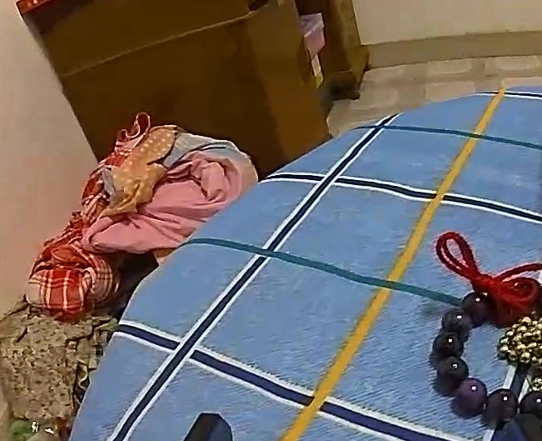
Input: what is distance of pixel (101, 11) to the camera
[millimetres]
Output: Roughly 1131 mm
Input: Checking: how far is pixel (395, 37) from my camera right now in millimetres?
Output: Roughly 2131 mm
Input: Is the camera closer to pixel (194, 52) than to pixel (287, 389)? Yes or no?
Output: No
